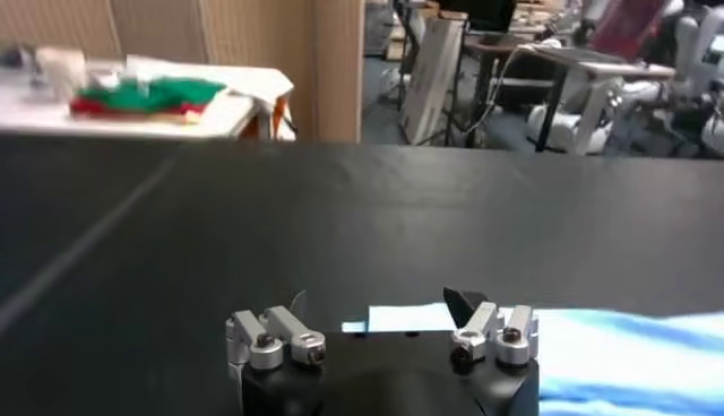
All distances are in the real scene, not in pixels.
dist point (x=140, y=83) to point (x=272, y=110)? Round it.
Around 28 centimetres
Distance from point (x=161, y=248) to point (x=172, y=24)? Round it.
Around 158 centimetres
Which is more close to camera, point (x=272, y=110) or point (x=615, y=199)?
Point (x=615, y=199)
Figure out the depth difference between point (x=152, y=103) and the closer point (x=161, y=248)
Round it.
Around 29 centimetres
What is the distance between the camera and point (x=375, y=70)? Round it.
Around 473 centimetres
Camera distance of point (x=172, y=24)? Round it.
Around 158 centimetres
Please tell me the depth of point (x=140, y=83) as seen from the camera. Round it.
Around 72 centimetres
